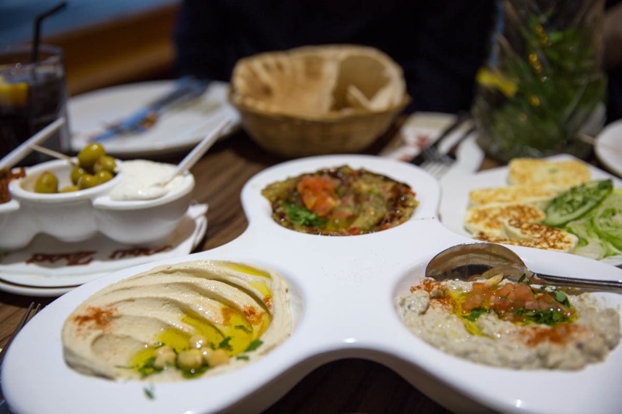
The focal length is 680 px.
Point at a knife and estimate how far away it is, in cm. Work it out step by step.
Position in the image: (154, 109)
Edge pixels: (92, 142), (206, 80)
Span in the image = √((206 − 92)² + (142 − 80)²) = 130 px
Actual span ≈ 16.0 cm
Distance from the camera = focal length × actual span / span in the image = 680 × 16.0 / 130 = 83.7 cm
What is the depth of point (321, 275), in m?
0.492
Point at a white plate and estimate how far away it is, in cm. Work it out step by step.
Position in the image: (164, 130)
Edge pixels: (69, 121), (238, 115)
Span in the image = √((238 − 69)² + (121 − 115)²) = 169 px
Actual span ≈ 20.6 cm
Distance from the camera = focal length × actual span / span in the image = 680 × 20.6 / 169 = 82.9 cm
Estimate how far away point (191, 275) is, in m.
0.497
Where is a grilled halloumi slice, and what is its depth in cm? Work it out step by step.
Position in the image: (512, 196)
Edge pixels: (469, 196), (557, 194)
Span in the image = √((557 − 469)² + (196 − 194)²) = 88 px
Actual span ≈ 8.1 cm
Distance from the camera = focal length × actual span / span in the image = 680 × 8.1 / 88 = 62.6 cm
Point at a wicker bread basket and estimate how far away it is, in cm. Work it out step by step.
Position in the image: (317, 99)
Edge pixels: (231, 102), (407, 95)
Span in the image = √((407 − 231)² + (102 − 95)²) = 176 px
Actual span ≈ 20.1 cm
Distance from the camera = focal length × actual span / span in the image = 680 × 20.1 / 176 = 77.7 cm
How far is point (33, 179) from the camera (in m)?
0.561
